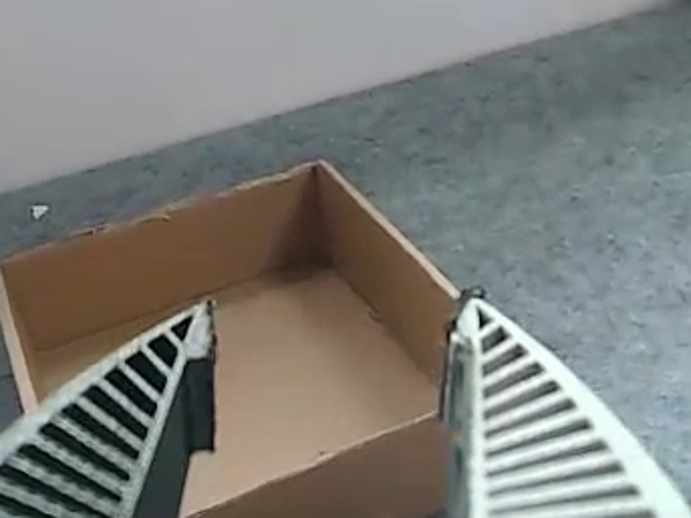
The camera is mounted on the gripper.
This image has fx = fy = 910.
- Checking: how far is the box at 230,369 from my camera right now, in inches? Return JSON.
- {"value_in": 14.7}
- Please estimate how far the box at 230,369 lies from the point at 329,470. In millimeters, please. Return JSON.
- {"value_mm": 104}
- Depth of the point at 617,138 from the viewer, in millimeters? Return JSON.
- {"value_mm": 505}
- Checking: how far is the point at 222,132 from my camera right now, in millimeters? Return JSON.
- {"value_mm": 535}
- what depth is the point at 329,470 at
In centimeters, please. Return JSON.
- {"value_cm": 28.0}
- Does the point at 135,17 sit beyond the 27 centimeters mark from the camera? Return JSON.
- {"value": true}
